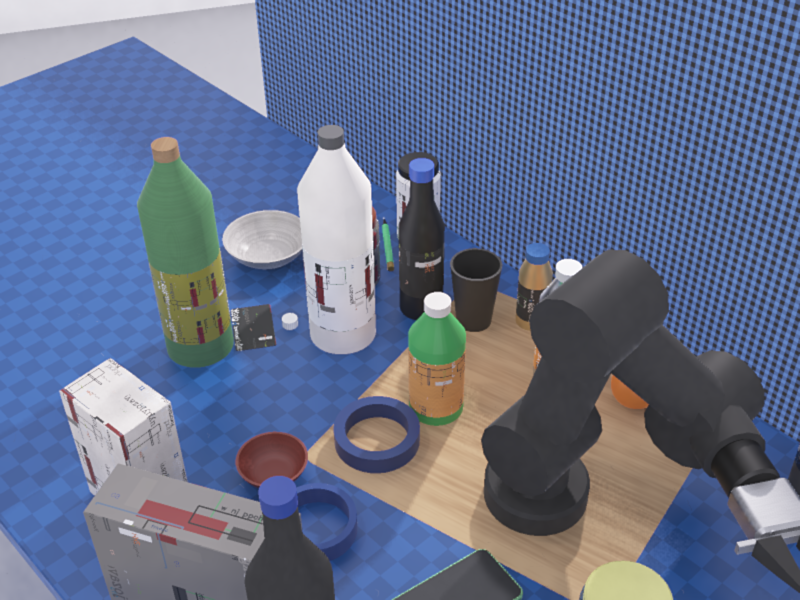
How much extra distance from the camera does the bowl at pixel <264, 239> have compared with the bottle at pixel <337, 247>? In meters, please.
0.30 m

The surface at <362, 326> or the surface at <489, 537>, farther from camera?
the surface at <362, 326>

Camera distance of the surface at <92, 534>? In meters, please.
1.05 m

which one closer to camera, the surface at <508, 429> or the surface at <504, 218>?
the surface at <508, 429>

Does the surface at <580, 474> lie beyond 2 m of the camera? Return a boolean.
false

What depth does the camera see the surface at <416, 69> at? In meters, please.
1.99 m

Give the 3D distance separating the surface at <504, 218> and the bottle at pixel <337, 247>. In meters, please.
0.75 m

